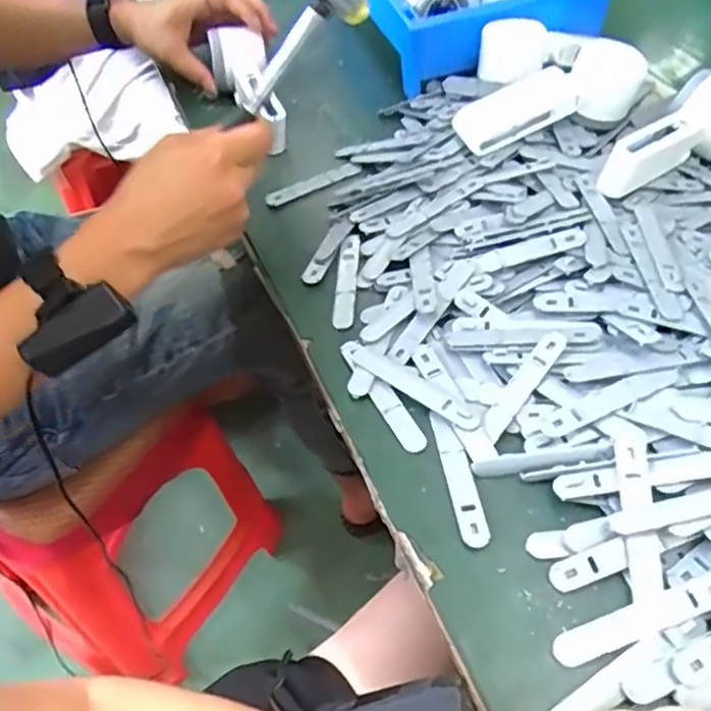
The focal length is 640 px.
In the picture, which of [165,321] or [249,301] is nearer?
[165,321]

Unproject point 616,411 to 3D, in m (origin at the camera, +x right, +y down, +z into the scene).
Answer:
(0.153, 0.033, 0.374)

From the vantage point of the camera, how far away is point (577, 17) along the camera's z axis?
0.641m

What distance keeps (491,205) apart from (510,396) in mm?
189

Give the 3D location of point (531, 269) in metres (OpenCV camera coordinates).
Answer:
(0.125, -0.061, 0.455)

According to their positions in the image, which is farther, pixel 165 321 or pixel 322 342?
pixel 165 321

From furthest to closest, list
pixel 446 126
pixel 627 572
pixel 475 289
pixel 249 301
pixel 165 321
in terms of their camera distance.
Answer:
1. pixel 249 301
2. pixel 165 321
3. pixel 446 126
4. pixel 475 289
5. pixel 627 572

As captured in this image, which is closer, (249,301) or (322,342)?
(322,342)

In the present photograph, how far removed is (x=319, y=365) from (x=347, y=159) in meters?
0.239

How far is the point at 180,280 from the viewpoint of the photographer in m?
0.645

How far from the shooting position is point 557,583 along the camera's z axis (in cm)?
33.5

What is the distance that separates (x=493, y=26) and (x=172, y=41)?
1.120 ft

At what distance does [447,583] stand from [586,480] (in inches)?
3.77

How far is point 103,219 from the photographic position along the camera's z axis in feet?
1.376

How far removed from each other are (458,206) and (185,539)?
2.878 feet

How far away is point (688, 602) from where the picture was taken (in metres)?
0.317

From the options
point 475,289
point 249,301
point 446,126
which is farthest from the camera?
point 249,301

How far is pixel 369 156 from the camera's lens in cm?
58.0

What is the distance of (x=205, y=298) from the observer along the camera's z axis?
64.7 centimetres

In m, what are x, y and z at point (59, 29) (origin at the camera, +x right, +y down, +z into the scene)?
(-0.345, -0.381, 0.744)

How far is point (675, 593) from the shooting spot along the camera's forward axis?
0.321 meters

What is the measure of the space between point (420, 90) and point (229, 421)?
2.737ft

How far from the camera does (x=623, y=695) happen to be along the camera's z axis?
0.982ft
